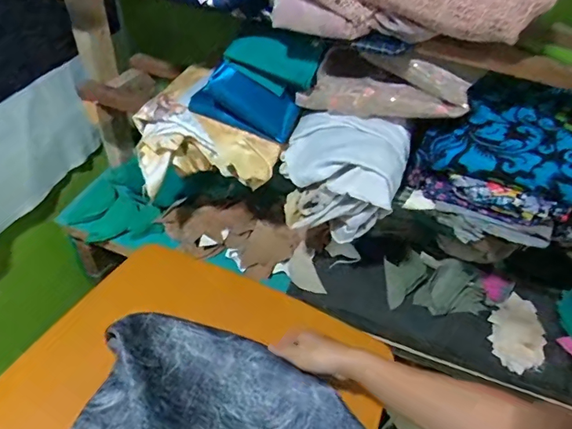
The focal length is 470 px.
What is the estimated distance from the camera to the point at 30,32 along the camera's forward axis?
2.690 feet

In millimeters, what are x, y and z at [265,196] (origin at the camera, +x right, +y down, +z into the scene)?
(-47, -40, 1048)

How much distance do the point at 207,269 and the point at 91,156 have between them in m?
0.538

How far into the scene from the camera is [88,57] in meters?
0.933

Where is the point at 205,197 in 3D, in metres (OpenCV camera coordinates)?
(-0.179, -0.038, 1.039)

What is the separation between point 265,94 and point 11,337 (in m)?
0.812

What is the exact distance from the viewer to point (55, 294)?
1.107m

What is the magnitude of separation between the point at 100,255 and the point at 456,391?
0.864 m

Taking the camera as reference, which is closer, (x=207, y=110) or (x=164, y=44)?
(x=207, y=110)

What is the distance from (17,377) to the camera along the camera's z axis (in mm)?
717

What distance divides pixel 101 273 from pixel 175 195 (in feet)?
0.914

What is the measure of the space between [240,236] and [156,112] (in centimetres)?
33.4

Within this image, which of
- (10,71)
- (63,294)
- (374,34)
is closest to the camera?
(374,34)

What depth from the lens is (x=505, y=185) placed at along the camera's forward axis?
2.095 feet

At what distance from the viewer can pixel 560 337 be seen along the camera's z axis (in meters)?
0.853

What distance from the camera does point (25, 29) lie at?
81.2cm

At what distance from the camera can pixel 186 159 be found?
0.780m

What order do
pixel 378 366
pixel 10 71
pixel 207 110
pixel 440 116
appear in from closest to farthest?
pixel 378 366, pixel 440 116, pixel 207 110, pixel 10 71

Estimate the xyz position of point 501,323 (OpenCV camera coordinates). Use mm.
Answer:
(404, 204, 862)

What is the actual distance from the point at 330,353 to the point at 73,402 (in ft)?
1.476

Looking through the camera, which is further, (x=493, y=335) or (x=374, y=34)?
(x=493, y=335)

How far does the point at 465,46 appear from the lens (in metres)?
0.578

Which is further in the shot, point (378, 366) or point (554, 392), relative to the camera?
point (554, 392)
